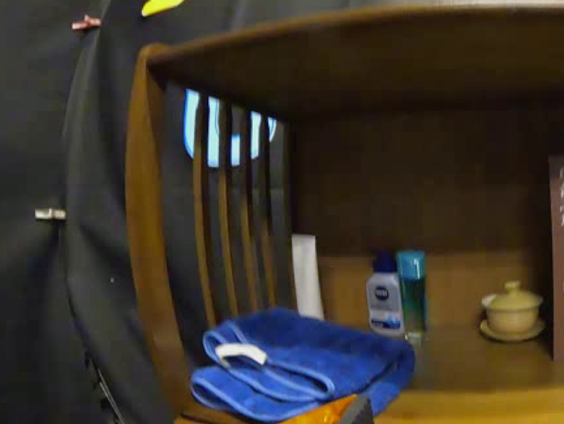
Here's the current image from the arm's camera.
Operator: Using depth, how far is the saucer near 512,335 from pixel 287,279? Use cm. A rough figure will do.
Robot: Roughly 32 centimeters.
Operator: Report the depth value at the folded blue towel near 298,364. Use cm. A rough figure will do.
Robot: Roughly 37 centimeters.
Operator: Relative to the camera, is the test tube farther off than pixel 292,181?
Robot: No test tube in view.
